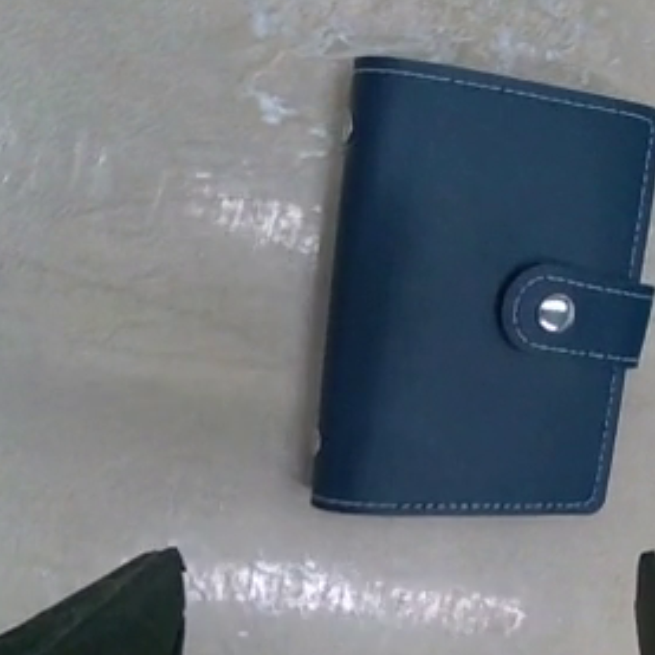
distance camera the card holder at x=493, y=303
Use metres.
0.217 metres
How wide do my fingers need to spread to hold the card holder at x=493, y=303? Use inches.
3.1 inches
